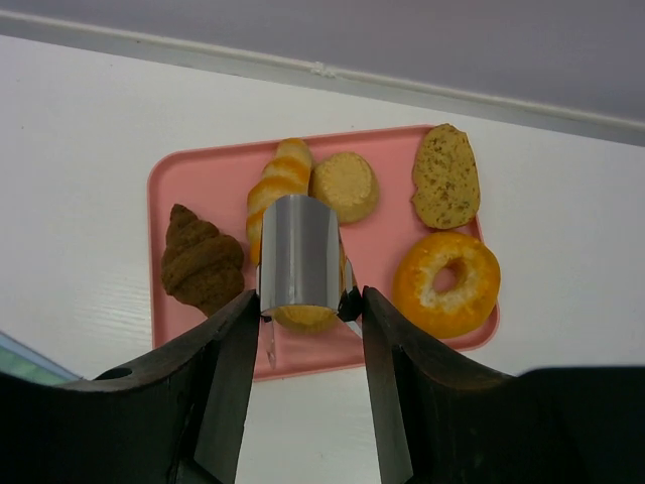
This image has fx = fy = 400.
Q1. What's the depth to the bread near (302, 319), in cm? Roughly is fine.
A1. About 32 cm.

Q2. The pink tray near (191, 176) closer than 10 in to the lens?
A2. no

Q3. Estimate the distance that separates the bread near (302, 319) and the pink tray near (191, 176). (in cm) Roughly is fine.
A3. They're about 18 cm apart.

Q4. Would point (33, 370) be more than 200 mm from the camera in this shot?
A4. yes

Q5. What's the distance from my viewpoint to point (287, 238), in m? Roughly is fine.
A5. Its depth is about 0.13 m.

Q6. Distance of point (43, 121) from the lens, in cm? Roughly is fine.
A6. 40 cm.

